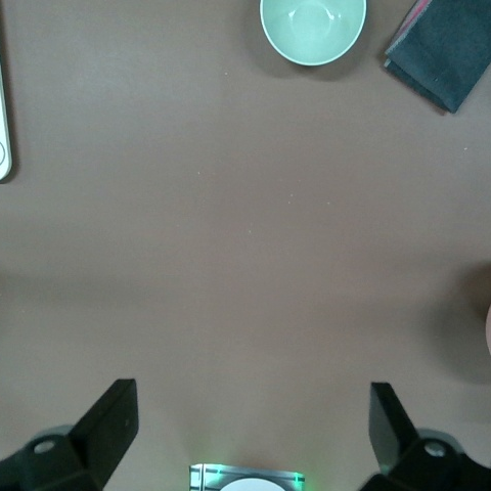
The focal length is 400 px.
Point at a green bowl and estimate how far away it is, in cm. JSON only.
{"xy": [311, 31], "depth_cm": 49.0}
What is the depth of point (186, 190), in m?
0.557
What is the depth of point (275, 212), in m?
0.561
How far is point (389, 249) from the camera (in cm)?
56.9
